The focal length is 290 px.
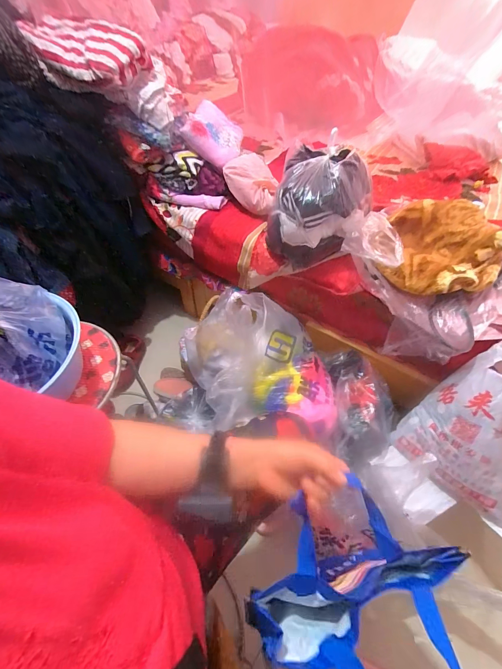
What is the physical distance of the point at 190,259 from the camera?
39.00 inches

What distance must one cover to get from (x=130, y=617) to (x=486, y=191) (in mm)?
1306

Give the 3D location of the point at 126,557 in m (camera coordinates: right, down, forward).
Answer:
(-0.121, 0.216, 0.286)

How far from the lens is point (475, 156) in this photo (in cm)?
103.7

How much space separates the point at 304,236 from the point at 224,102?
126.2 cm

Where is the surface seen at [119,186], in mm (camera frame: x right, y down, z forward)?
(-402, -452, 899)

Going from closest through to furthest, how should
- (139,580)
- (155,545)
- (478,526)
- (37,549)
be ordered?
1. (37,549)
2. (139,580)
3. (155,545)
4. (478,526)

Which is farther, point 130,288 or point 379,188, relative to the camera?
point 130,288

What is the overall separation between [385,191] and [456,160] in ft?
0.907

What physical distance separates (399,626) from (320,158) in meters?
1.104

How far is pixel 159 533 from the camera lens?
1.146 feet

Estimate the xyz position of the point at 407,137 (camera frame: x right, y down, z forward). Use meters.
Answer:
(0.595, -0.750, 1.122)

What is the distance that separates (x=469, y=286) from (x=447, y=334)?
104mm

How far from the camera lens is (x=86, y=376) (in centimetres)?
57.8

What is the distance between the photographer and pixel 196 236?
89.4cm

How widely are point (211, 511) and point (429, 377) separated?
690 mm

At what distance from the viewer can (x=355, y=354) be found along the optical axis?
2.551 ft

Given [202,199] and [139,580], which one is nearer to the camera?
[139,580]

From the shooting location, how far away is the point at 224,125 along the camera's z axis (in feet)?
3.059

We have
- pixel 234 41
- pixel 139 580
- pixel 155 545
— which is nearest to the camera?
pixel 139 580

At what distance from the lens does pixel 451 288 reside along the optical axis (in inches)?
23.54

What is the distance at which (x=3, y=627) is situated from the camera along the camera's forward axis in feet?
0.589

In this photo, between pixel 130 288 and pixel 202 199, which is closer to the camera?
pixel 202 199
